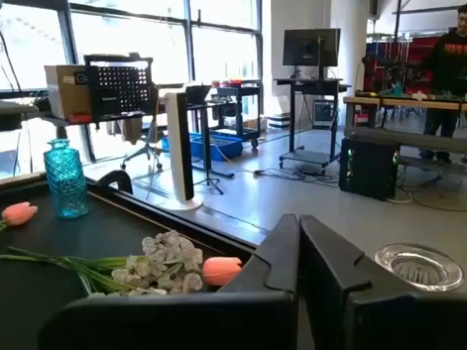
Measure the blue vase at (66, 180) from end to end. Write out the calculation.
Real span: about 13.5 cm
Edges: (56, 139), (75, 216)
Span in pixels = sqrt((75 - 56)^2 + (216 - 139)^2) = 79 px
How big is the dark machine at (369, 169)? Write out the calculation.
Real span: about 49.8 cm
Edges: (340, 165), (397, 173)
Span in pixels = sqrt((397 - 340)^2 + (173 - 165)^2) = 58 px
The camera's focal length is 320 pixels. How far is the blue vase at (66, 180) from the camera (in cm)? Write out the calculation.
Distance from the camera = focal length * real span / span in pixels = 320 * 13.5 / 79 = 54.7 cm
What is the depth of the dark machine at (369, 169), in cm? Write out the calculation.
Distance from the camera = focal length * real span / span in pixels = 320 * 49.8 / 58 = 274.8 cm
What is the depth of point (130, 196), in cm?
61.9
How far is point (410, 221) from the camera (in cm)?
243.0
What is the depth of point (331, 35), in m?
3.011
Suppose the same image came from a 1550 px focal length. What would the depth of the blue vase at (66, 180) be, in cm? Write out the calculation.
Distance from the camera = focal length * real span / span in pixels = 1550 * 13.5 / 79 = 264.9 cm
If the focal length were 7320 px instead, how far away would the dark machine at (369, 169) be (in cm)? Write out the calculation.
Distance from the camera = focal length * real span / span in pixels = 7320 * 49.8 / 58 = 6285.1 cm
